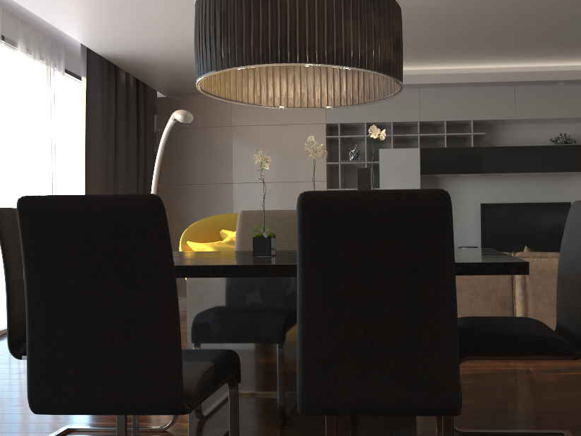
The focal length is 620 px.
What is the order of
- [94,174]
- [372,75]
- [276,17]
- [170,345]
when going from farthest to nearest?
[94,174]
[372,75]
[276,17]
[170,345]

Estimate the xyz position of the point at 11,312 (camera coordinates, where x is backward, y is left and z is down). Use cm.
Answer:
(-249, 103, 35)

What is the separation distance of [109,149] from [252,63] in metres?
4.95

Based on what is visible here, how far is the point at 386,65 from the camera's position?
2202 millimetres

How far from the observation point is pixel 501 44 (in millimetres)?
6060

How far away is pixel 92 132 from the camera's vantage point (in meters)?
6.37

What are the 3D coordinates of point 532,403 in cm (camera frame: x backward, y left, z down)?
(-285, -116, 90)

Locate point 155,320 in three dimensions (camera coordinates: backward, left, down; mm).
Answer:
(-1615, 333, 257)

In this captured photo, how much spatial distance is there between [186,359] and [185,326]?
151 inches

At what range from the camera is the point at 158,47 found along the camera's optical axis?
19.2 feet

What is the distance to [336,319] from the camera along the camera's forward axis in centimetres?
152

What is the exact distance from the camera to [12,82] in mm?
5728

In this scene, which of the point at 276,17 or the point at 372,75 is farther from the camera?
the point at 372,75

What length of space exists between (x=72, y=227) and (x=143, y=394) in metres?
0.45

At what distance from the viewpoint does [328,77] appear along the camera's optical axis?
2.28 metres

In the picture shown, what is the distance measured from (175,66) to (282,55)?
4.71m

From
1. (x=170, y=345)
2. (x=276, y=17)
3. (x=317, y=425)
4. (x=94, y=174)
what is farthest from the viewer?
(x=94, y=174)

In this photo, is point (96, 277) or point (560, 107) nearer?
point (96, 277)

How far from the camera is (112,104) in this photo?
6.78m

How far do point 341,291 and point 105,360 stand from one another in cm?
62

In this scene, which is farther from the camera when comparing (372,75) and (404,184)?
(404,184)

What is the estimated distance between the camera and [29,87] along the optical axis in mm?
5951

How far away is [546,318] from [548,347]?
1827mm
